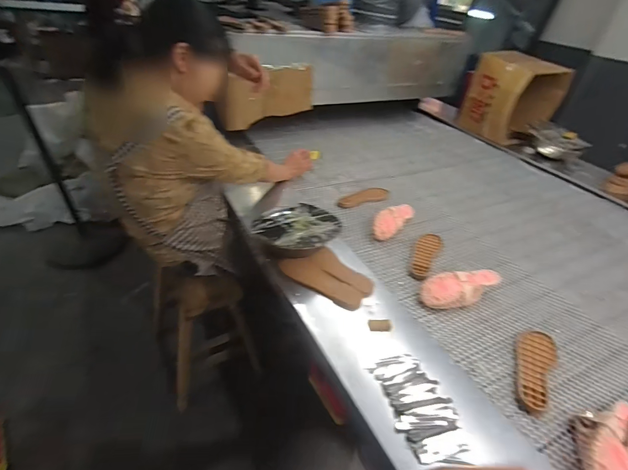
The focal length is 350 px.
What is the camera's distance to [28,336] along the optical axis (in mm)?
1465

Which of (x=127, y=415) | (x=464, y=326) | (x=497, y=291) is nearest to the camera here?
(x=464, y=326)

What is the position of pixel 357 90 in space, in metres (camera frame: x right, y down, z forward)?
(0.257, -0.864, 2.105)

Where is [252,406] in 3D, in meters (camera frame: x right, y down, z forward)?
(-0.248, 0.694, 1.381)

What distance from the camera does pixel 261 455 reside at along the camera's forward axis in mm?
1352

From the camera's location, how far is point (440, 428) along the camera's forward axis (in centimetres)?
61.0

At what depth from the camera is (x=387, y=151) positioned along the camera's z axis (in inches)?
62.03

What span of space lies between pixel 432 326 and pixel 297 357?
29.86 inches

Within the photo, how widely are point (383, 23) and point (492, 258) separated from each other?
3.655ft

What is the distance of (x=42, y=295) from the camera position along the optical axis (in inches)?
59.66

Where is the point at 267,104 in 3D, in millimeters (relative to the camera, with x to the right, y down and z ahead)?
(-198, -544, 1461)

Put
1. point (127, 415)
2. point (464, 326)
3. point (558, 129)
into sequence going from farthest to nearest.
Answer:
point (558, 129) > point (127, 415) > point (464, 326)

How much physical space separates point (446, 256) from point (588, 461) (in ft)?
1.824

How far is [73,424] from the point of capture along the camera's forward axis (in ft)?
4.015

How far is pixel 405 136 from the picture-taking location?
5.791ft

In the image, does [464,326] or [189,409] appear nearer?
[464,326]

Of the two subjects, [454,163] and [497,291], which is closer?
[497,291]

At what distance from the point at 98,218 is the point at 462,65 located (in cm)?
221.6

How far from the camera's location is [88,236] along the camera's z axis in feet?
6.489

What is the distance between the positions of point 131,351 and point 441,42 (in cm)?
200.5

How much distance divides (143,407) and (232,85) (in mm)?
1281

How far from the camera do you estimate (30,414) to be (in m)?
1.230

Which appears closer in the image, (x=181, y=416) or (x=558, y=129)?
(x=181, y=416)
